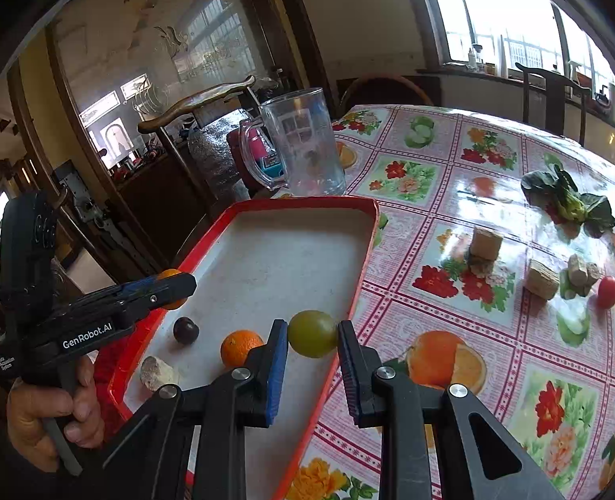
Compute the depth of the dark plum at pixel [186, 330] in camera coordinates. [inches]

8.0 in

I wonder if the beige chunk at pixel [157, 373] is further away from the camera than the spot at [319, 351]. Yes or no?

Yes

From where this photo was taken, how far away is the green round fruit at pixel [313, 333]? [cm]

10.8 cm

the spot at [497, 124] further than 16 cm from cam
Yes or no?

Yes

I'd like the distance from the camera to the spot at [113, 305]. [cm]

9.8 cm

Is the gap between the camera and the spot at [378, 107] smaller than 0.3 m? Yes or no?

No

